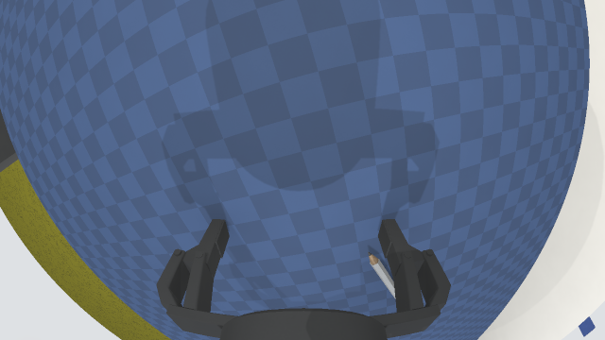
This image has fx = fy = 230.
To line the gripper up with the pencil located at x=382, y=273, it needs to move 7 centimetres right.
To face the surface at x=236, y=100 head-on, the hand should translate 4 centimetres left and 9 centimetres up.
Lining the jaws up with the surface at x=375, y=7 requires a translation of 4 centimetres right and 14 centimetres up.
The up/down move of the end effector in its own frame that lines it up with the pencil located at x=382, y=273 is 5 centimetres down.
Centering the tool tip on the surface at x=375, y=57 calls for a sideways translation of 4 centimetres right.
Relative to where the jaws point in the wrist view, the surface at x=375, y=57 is 11 centimetres up.
